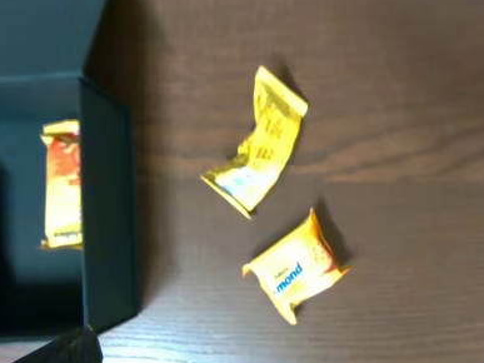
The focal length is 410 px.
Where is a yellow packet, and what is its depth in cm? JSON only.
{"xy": [242, 179], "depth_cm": 31.6}
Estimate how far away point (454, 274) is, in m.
0.342
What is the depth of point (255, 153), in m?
0.313
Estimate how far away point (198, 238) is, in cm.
34.9
